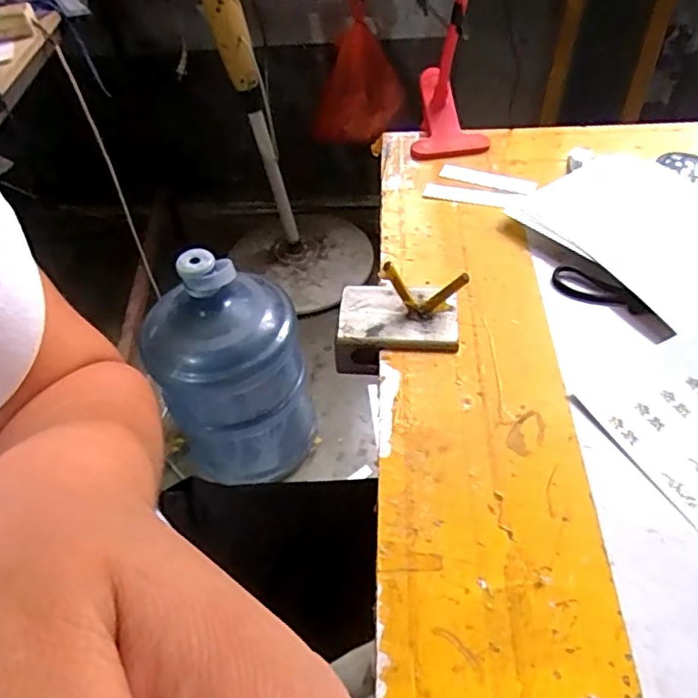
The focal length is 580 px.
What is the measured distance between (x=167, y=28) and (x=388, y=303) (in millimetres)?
1264

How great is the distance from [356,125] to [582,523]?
1276 mm

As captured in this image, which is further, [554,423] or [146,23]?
[146,23]

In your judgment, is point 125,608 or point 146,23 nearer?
point 125,608

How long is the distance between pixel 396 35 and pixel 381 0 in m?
0.084

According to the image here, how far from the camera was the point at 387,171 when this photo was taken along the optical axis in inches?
21.22

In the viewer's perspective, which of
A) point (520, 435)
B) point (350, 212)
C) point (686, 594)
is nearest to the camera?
point (686, 594)

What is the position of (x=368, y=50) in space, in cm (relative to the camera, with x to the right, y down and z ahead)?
(4.6, -70.1, 135.6)

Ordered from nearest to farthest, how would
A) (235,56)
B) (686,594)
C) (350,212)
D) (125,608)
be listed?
1. (125,608)
2. (686,594)
3. (235,56)
4. (350,212)

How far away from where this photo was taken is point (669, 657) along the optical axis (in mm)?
259

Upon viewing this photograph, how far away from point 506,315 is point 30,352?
0.942ft

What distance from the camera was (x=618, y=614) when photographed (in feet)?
0.883

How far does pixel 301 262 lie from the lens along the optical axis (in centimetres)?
147.8

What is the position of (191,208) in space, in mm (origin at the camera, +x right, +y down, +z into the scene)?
(-442, -396, 1640)

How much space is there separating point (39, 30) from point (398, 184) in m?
0.720

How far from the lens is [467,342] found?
1.263ft

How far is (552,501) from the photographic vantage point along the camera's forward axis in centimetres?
30.7

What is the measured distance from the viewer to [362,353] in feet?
1.271

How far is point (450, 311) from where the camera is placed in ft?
1.300

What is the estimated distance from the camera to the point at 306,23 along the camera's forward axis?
1.368 meters

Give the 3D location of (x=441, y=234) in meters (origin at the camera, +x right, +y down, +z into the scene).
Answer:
(0.073, -0.091, 0.460)

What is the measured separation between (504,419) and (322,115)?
129.7cm

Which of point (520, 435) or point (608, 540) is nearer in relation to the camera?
point (608, 540)
